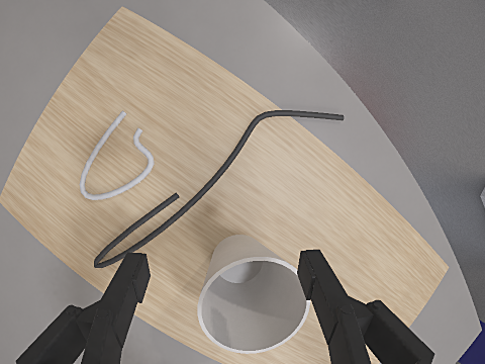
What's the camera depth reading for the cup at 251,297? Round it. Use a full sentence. The picture puts the cup at 251,297 at a depth of 27 centimeters.
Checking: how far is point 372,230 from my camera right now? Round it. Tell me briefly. The depth of point 372,230 is 32 centimeters.
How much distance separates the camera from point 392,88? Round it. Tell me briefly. Point 392,88 sits 107 centimeters from the camera.
